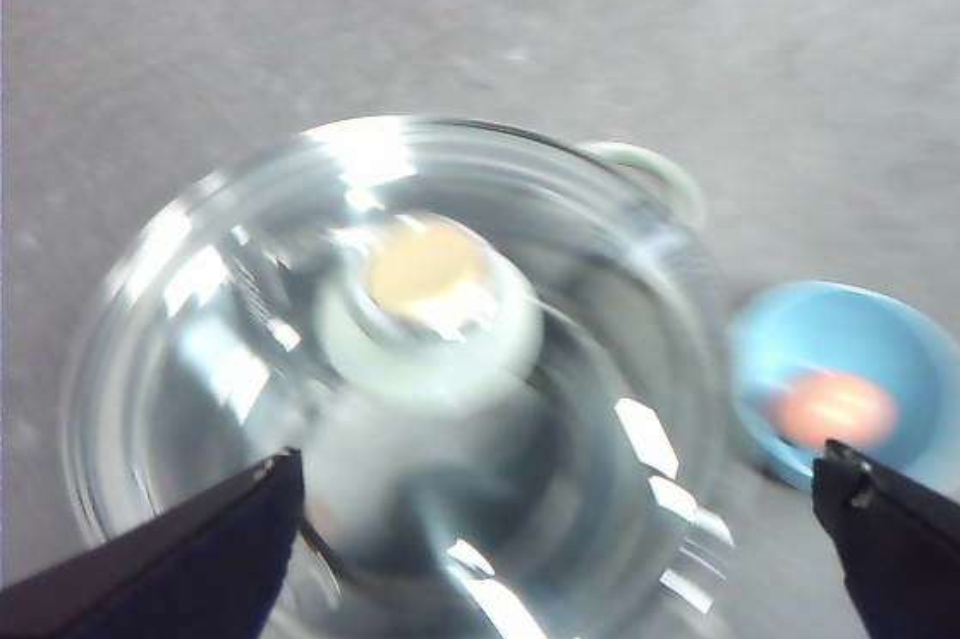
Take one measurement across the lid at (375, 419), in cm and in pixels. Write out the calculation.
Real size ≈ 23.6 cm
Opposite edges: (64, 419), (725, 419)
Apparent size = 725 - 64 = 661 px
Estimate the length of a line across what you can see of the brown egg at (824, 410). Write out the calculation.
Real size ≈ 6.7 cm
Opposite edges: (770, 410), (895, 410)
Apparent size = 895 - 770 = 125 px
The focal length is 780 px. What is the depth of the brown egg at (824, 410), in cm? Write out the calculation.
Depth = focal length * real size / apparent size = 780 * 6.7 / 125 = 41.8 cm
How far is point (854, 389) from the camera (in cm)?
40.5
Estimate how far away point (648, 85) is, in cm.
57.4
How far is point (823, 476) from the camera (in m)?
0.11
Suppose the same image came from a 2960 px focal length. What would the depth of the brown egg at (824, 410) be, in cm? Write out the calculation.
Depth = focal length * real size / apparent size = 2960 * 6.7 / 125 = 158.7 cm
